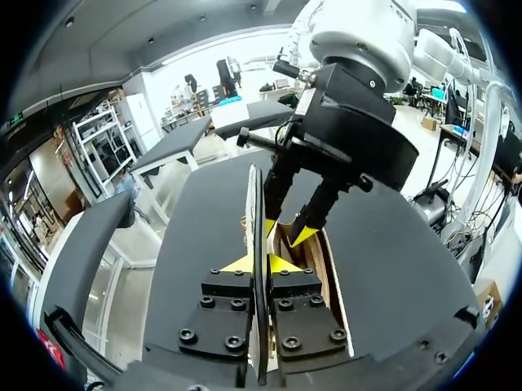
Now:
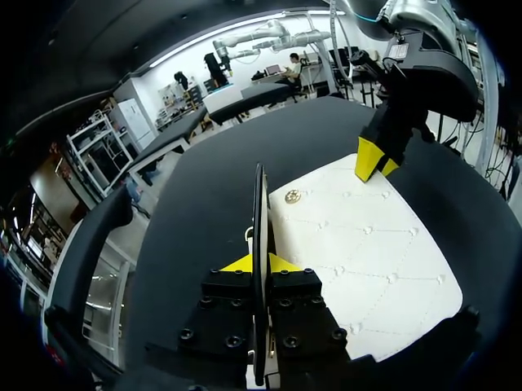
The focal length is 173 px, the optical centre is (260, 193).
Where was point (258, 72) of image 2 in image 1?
[266, 84]
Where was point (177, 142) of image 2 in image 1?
[182, 153]
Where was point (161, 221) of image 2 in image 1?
[174, 244]
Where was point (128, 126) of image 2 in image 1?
[133, 121]
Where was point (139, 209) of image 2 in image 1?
[140, 214]
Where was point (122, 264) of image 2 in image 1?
[116, 259]
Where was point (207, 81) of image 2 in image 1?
[216, 86]
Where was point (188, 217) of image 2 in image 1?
[199, 247]
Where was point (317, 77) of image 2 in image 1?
hidden
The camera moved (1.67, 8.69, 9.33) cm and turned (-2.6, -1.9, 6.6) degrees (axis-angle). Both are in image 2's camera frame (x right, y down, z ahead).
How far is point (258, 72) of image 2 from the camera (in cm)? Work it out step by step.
Match in image 1: (266, 84)
Lens distortion: too large to triangulate
Depth ≈ 410.7 cm
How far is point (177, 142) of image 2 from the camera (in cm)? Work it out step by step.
Match in image 1: (182, 153)
Lens distortion: too large to triangulate
Depth ≈ 120.5 cm
